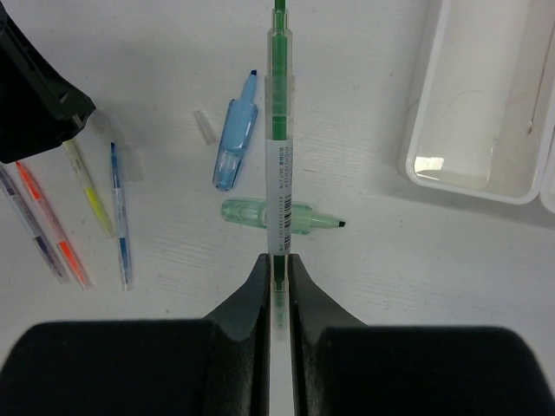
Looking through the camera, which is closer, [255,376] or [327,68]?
[255,376]

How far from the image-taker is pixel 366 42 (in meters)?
0.309

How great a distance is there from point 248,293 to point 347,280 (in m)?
0.232

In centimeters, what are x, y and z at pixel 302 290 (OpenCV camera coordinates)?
(0.5, 2.4, 10.4)

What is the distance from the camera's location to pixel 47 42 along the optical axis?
33.1cm

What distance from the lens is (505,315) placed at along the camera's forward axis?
310 mm

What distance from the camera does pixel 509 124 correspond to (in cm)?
28.8

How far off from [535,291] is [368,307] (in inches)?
5.99

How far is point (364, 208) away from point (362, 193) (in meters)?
0.014

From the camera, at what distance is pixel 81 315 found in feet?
1.116

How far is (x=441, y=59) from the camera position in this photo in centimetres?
30.2

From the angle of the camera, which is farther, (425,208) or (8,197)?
(8,197)

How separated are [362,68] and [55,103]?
247 mm

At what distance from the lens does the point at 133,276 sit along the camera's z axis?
13.17 inches

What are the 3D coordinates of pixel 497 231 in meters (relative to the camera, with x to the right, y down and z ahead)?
(0.194, 0.017, 0.308)

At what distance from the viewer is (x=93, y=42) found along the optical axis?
32.8cm

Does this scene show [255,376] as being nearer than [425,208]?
Yes
